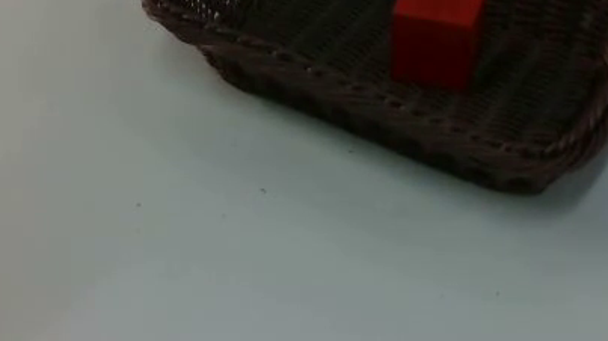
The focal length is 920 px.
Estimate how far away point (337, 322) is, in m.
0.47
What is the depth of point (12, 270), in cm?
50.1
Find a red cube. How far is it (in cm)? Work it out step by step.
Position in the image: (438, 15)
Opposite edges: (392, 22), (480, 34)
Apparent span = √((480 - 392)² + (34 - 22)²) = 89 px
True span ≈ 5.2 cm
Distance from the camera = focal length · true span / apparent span = 920 · 5.2 / 89 = 53.8 cm
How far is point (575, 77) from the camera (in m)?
0.57
